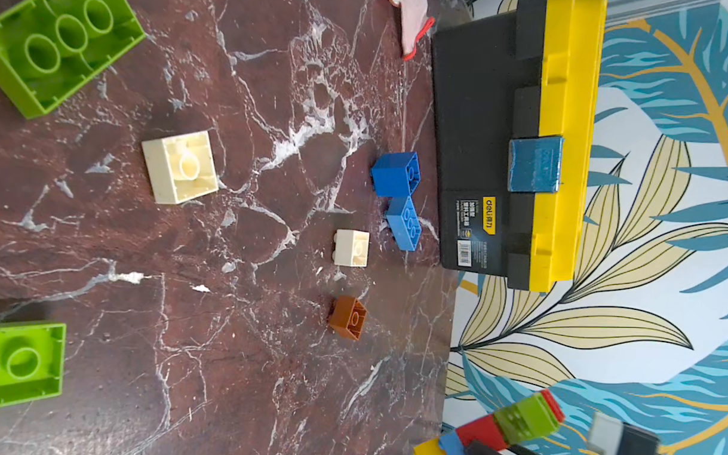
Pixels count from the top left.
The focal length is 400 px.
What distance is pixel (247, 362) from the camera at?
289 millimetres or so.

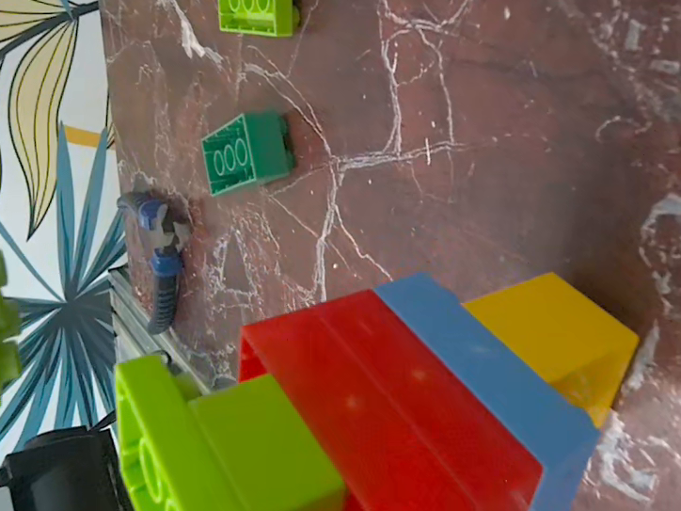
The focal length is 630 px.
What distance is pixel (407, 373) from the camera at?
148 millimetres or so.

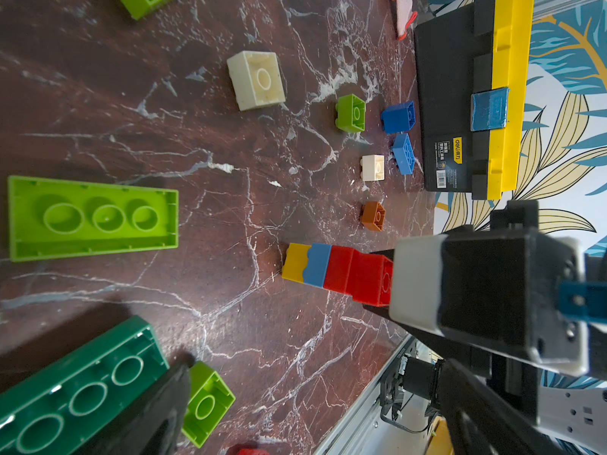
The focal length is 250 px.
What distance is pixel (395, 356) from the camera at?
517 millimetres or so.

